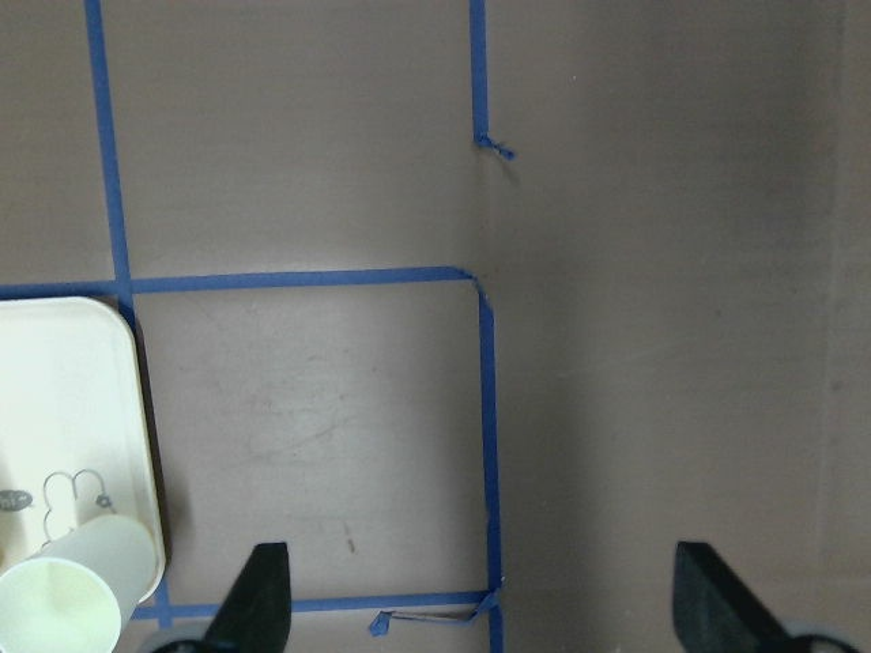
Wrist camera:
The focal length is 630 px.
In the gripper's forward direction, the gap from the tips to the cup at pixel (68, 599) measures 9.7 in.
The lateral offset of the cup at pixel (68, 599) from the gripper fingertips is 10.4 in left.
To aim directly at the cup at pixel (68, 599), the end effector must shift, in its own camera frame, down.
